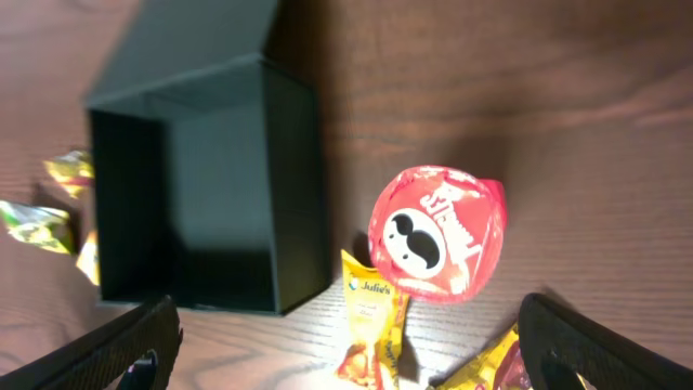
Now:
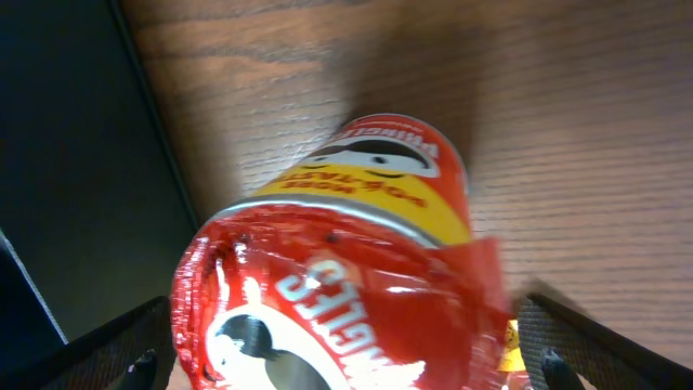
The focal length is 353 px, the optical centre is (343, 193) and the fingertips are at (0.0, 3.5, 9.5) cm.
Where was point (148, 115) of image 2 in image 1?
[319, 167]
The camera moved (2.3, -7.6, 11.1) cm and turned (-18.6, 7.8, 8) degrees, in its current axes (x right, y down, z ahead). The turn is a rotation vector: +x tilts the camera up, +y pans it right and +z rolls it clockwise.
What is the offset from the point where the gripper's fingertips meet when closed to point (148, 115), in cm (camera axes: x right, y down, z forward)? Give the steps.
Same point in image 1: (319, 167)
Lens distortion: small
Corrected for the turn = (319, 167) rotated by (18.6, -7.8, -8) degrees = (253, 51)
Disparity in x = 253 - 148 = 105 px
Pixels from centre = 253 - 343 = -90 px
Depth = (focal length * move right - pixels from centre * move ahead) / disparity = (353 * 2.3 - (-90) * 11.1) / 105 = (811.9 - (-999)) / 105 = 1810.9 / 105 = 17.2 cm
Right of the camera = (x - centre x) * depth / focal length = (148 - 343) * 17.2 / 353 = -9.5 cm
Down from the camera = (y - centre y) * depth / focal length = (115 - 193) * 17.2 / 353 = -3.8 cm
Offset = (right, down, depth) - fingertips = (-9.5, -3.8, 17.2) - (0.0, 3.5, 9.5) = (-9.5, -7.3, 7.7) cm
Between the fingers? no
